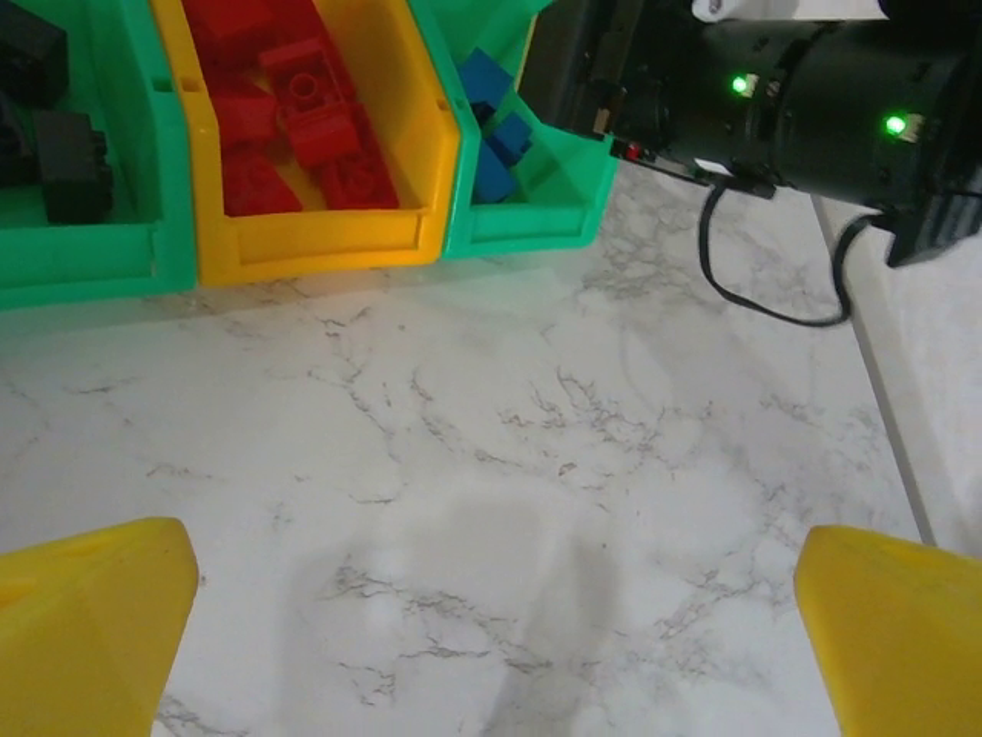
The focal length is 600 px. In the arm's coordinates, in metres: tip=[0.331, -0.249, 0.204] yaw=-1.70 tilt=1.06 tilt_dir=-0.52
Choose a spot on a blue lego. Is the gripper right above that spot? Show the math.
Blue lego: pixel (510, 142)
Where the gripper would land: (235, 599)
Gap right in the picture ≈ 0.108 m
Gap up in the picture ≈ 0.269 m
Picture right, in the arm's axes = (cos(yaw), sin(yaw)) = (cos(-1.70), sin(-1.70)) = (-0.129, -0.992)
Picture up, in the arm's axes = (-sin(yaw), cos(yaw)) = (0.992, -0.129)
Move = gap right · picture right + gap up · picture up = 0.108 · (-0.129, -0.992) + 0.269 · (0.992, -0.129) = (0.253, -0.142) m
Goal = tip + move = (0.331, -0.249) + (0.253, -0.142) = (0.584, -0.391) m
Length of the move = √(0.253² + (-0.142)²) = 0.290 m
Lined up (within 0.02 m)? 0.290 ≥ 0.02, so no
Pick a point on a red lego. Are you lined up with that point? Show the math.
Red lego: pixel (356, 183)
Where the gripper would land: (235, 599)
Gap right in the picture ≈ 0.020 m
Gap up in the picture ≈ 0.203 m
Picture right, in the arm's axes = (cos(yaw), sin(yaw)) = (cos(-1.70), sin(-1.70)) = (-0.129, -0.992)
Picture up, in the arm's axes = (-sin(yaw), cos(yaw)) = (0.992, -0.129)
Move = gap right · picture right + gap up · picture up = 0.020 · (-0.129, -0.992) + 0.203 · (0.992, -0.129) = (0.199, -0.046) m
Goal = tip + move = (0.331, -0.249) + (0.199, -0.046) = (0.530, -0.295) m
Length of the move = √(0.199² + (-0.046)²) = 0.204 m
Lined up (within 0.02 m)? 0.204 ≥ 0.02, so no
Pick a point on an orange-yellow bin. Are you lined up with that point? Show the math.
Orange-yellow bin: pixel (376, 37)
Where the gripper would land: (235, 599)
Gap right in the picture ≈ 0.009 m
Gap up in the picture ≈ 0.268 m
Picture right, in the arm's axes = (cos(yaw), sin(yaw)) = (cos(-1.70), sin(-1.70)) = (-0.129, -0.992)
Picture up, in the arm's axes = (-sin(yaw), cos(yaw)) = (0.992, -0.129)
Move = gap right · picture right + gap up · picture up = 0.009 · (-0.129, -0.992) + 0.268 · (0.992, -0.129) = (0.265, -0.044) m
Goal = tip + move = (0.331, -0.249) + (0.265, -0.044) = (0.596, -0.293) m
Length of the move = √(0.265² + (-0.044)²) = 0.269 m
Lined up (within 0.02 m)? 0.269 ≥ 0.02, so no
